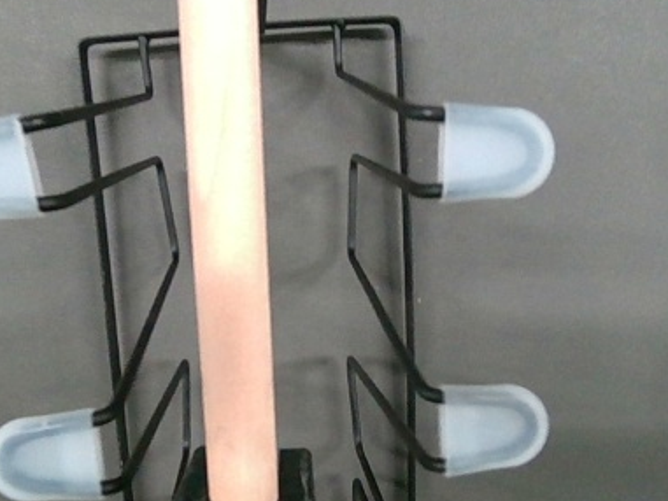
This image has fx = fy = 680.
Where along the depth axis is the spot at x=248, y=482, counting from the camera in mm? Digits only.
125
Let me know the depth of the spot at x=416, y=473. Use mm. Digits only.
324
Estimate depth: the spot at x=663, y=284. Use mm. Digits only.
321
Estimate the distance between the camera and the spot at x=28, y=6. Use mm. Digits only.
279
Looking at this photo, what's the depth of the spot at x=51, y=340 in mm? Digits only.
299
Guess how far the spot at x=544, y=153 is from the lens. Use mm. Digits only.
136
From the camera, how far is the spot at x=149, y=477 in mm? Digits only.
311
